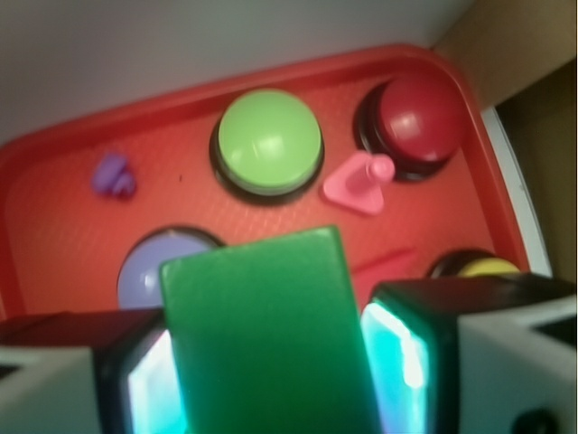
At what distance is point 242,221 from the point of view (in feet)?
0.742

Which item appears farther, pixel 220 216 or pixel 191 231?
pixel 220 216

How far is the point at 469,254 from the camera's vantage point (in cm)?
22.5

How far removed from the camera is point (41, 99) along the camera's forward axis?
18.2 centimetres

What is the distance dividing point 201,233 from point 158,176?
0.066m

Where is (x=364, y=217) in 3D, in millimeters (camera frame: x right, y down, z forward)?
(71, -3, 235)

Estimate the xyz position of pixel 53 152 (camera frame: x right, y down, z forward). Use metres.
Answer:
(-0.167, -0.052, 0.214)

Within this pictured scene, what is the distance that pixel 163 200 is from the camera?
0.729 ft

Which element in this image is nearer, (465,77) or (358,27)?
(358,27)

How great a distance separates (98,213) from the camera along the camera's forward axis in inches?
8.52

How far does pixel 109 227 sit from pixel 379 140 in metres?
0.210

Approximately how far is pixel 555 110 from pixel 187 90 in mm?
308

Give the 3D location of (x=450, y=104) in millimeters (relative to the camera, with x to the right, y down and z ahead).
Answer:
(134, -89, 219)

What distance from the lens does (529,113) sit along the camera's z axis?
9.99 inches

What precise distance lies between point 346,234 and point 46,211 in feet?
0.748

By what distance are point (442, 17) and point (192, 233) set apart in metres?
0.251

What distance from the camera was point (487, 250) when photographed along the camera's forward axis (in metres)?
0.245

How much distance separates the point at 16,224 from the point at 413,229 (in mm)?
307

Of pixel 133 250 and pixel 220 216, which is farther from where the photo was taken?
pixel 220 216

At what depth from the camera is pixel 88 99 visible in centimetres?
19.7

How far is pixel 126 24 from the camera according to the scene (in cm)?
15.4
